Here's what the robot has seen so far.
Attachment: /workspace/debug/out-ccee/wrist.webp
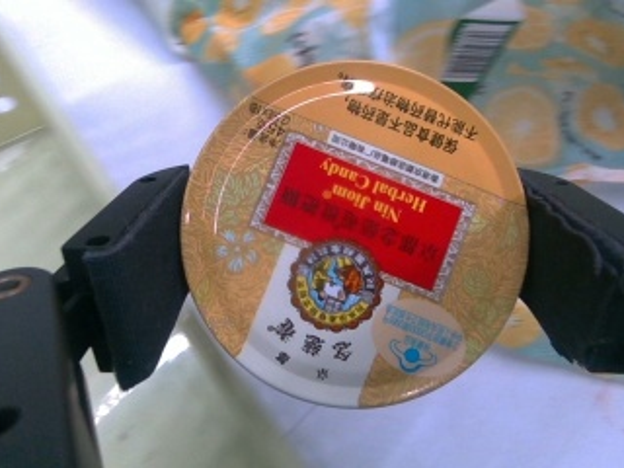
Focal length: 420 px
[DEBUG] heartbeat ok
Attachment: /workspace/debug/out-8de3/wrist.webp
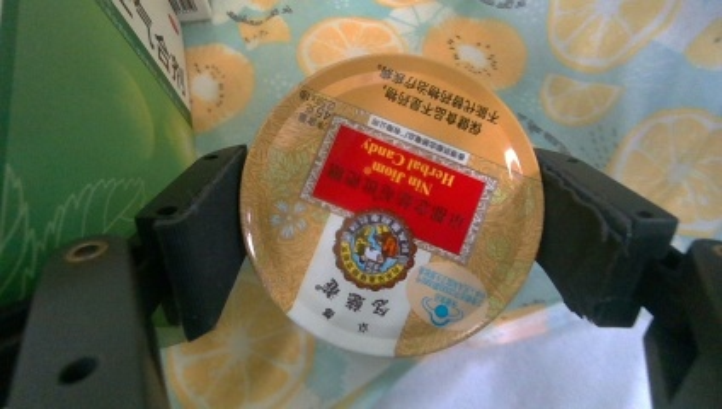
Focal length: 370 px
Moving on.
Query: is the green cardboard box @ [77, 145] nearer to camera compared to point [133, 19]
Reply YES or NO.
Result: YES
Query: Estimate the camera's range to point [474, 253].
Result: 0.077 m
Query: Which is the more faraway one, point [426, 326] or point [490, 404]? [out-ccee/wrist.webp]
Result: point [490, 404]
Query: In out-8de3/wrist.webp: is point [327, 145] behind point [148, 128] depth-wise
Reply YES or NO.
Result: NO
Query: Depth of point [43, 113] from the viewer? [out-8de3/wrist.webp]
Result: 0.068 m
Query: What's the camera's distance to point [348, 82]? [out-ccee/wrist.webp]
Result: 0.081 m
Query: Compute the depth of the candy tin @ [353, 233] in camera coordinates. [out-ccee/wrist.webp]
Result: 0.079 m
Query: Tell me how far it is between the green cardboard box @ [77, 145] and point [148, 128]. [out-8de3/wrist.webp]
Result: 0.030 m
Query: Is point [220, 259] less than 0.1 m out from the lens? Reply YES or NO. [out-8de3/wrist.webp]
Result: YES
